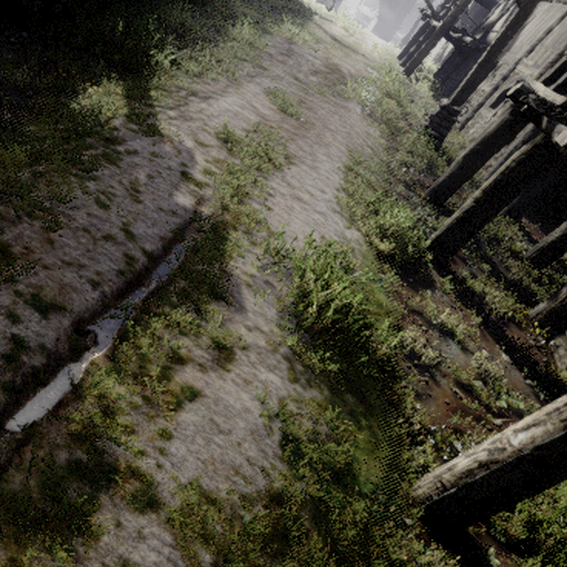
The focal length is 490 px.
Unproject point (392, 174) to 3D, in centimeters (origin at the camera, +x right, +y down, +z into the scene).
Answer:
(223, -233, 1044)

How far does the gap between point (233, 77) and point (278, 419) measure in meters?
7.77

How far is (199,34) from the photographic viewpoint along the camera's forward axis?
11421 mm

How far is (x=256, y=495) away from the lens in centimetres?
362

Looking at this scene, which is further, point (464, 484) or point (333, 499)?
point (464, 484)

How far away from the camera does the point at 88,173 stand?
5007 mm

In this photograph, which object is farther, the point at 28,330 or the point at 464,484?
the point at 464,484

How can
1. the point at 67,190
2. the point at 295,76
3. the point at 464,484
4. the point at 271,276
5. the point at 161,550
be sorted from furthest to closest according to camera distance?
1. the point at 295,76
2. the point at 271,276
3. the point at 67,190
4. the point at 464,484
5. the point at 161,550

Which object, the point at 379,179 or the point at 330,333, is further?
the point at 379,179

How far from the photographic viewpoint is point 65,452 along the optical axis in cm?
312

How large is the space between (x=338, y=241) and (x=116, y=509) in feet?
14.2

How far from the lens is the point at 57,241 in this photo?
13.8 ft

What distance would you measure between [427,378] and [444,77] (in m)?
22.3

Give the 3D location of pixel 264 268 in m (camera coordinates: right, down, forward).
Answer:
(-0.23, -0.19, 5.50)

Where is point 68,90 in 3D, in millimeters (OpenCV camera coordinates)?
(-3017, -2707, 6278)

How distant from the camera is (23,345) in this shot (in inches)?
134

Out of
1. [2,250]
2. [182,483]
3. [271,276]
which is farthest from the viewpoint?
[271,276]

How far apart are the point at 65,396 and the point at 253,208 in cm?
361

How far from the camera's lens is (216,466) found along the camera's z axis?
3599 mm

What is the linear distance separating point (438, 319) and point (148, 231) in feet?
13.7

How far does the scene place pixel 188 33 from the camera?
35.8 feet

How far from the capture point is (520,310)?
8.54 metres

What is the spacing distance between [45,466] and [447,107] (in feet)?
42.7
